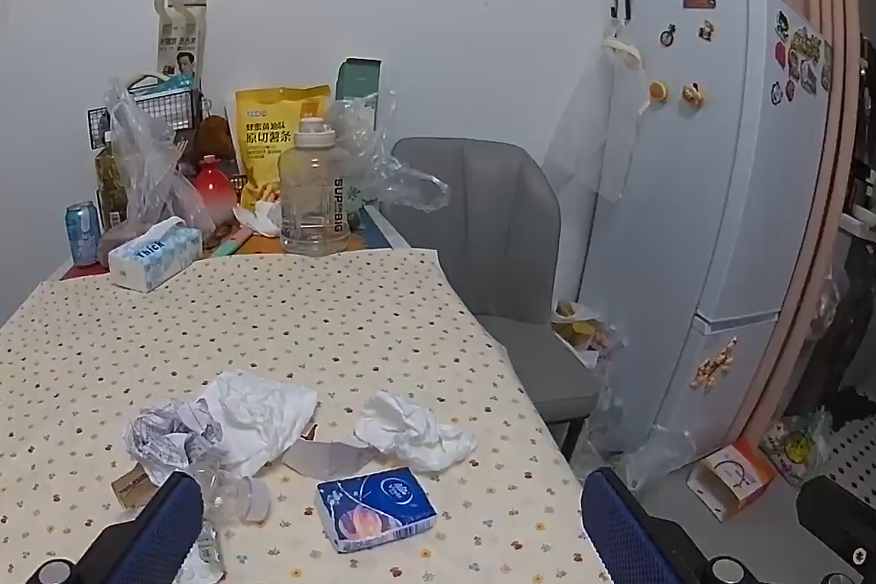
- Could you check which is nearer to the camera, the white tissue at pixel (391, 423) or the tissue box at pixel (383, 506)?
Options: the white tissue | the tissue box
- the tissue box
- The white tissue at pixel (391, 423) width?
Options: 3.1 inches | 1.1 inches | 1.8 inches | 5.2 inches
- 1.8 inches
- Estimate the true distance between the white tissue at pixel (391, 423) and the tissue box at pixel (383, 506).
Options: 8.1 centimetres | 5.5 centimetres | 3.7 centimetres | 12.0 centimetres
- 8.1 centimetres
